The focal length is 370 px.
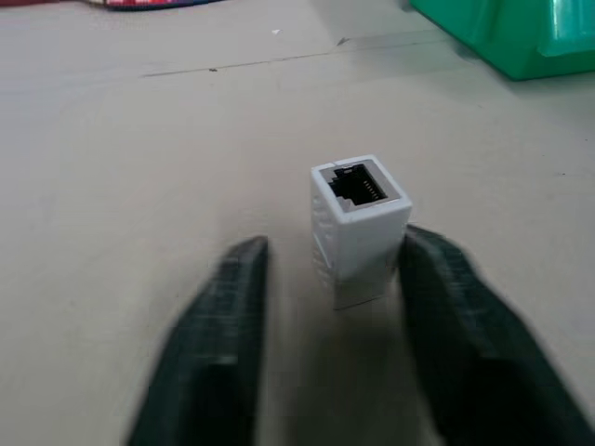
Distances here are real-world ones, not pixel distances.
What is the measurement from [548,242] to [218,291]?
0.100 meters

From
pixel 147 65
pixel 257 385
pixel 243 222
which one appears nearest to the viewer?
pixel 257 385

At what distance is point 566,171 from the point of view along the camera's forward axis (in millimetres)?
136

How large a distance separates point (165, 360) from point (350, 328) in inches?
1.83

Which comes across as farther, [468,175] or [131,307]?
[468,175]

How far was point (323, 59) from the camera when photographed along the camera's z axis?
0.223 metres

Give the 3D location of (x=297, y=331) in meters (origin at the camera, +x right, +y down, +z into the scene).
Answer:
(0.000, 0.027, 0.093)

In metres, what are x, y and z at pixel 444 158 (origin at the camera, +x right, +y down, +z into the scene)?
(0.058, -0.026, 0.144)

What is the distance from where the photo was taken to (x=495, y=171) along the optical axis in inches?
5.40

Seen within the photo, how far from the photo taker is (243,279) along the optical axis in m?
0.084

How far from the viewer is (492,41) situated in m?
0.193

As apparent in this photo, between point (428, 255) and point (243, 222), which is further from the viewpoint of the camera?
point (243, 222)

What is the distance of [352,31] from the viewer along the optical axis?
0.839 ft

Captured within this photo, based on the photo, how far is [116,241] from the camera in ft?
0.393

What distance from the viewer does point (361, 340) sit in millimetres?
90

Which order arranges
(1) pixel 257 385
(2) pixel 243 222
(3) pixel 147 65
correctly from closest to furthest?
(1) pixel 257 385
(2) pixel 243 222
(3) pixel 147 65

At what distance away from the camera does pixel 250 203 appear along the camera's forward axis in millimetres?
128

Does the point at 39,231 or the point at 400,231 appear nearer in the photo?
the point at 400,231

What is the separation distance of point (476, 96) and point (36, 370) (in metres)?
0.203

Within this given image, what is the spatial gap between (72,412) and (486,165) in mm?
151

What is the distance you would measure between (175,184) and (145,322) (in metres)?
0.061

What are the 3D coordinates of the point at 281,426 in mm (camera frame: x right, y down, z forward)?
(-4, 43, 77)

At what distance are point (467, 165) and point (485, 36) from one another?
4.12 inches
